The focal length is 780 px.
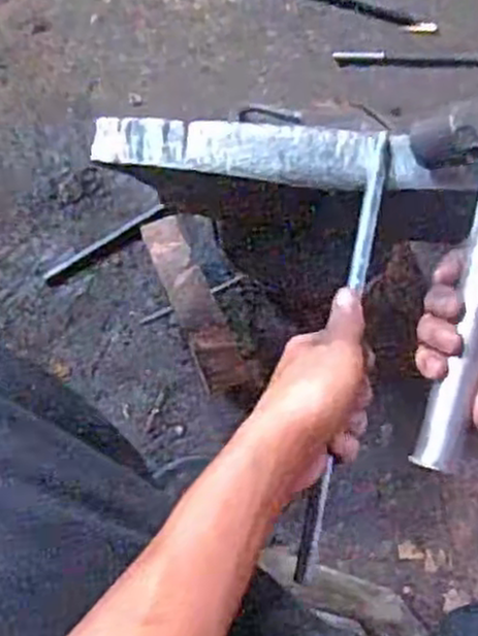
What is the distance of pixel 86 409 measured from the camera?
2.846 feet

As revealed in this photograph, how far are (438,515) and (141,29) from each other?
65.6 centimetres

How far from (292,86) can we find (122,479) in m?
0.501

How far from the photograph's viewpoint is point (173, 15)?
0.923 metres

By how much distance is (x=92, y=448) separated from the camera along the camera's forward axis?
86.0cm

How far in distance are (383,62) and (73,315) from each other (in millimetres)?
474

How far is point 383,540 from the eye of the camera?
86.2 cm

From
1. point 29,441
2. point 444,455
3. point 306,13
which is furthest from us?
point 306,13

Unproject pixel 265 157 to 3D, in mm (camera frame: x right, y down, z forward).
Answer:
(19, -115, 556)

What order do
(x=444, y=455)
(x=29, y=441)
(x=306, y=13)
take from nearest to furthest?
(x=444, y=455)
(x=29, y=441)
(x=306, y=13)

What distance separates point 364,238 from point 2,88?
57.6 centimetres

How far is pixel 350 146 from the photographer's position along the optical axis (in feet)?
1.800

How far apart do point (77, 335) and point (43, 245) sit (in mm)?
110

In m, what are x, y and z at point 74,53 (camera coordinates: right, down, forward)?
(-0.193, -0.313, 0.920)

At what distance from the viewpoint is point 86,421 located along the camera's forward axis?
2.838ft

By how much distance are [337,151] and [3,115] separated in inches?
20.13

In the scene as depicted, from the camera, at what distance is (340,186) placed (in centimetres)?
55.3

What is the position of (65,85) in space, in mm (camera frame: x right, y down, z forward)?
(-203, -273, 914)

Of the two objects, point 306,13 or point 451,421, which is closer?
point 451,421

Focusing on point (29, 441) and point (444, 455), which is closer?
point (444, 455)

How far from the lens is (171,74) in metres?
0.912

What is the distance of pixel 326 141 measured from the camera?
55.2 centimetres
